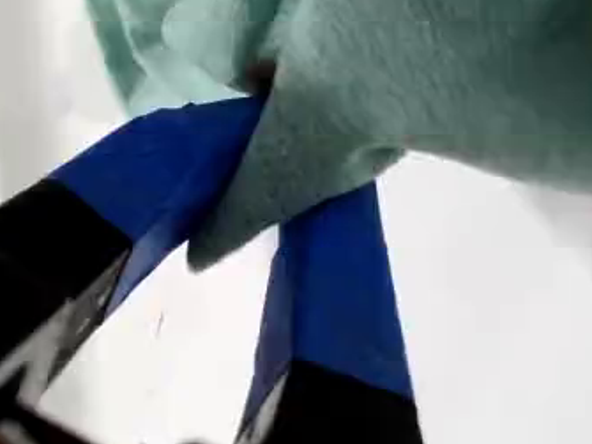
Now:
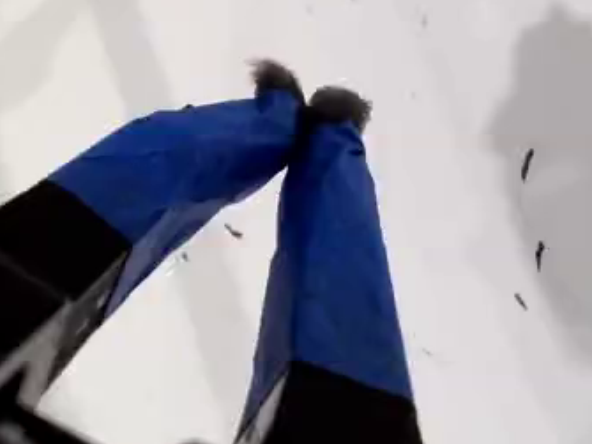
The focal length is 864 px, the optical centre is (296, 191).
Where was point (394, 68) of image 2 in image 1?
out of view
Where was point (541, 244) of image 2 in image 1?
out of view
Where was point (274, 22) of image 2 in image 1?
[494, 314]
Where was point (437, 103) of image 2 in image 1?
out of view
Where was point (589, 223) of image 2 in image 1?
out of view
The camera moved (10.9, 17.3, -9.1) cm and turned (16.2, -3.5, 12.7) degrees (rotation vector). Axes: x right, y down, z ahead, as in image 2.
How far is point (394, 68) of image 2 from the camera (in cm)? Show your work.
In image 1: out of view, so can't triangulate
Depth by eye ≈ 32.0 cm
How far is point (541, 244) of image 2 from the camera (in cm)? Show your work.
In image 1: out of view, so can't triangulate
Depth by eye ≈ 28.3 cm
